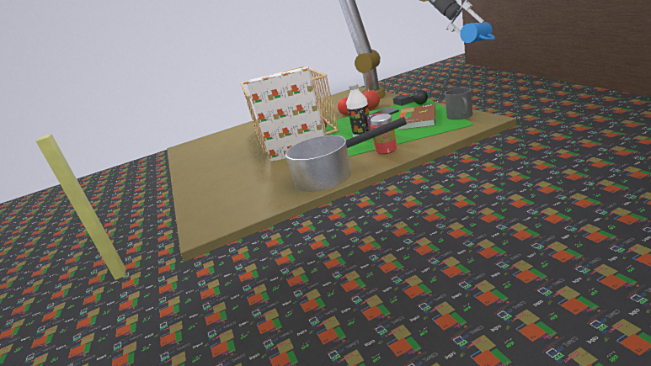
please estimate depth for the mug seen at (458, 103)
I need it in feet. 4 feet.
please estimate depth for the surface at (296, 163)
I need it in feet. 3 feet.
please estimate depth for the box seen at (285, 109)
I need it in feet. 4 feet.
please estimate depth for the jar seen at (386, 140)
I need it in feet. 4 feet.
please estimate depth for the pot seen at (330, 164)
I need it in feet. 3 feet.
please estimate depth for the surface at (288, 124)
I need it in feet. 4 feet.
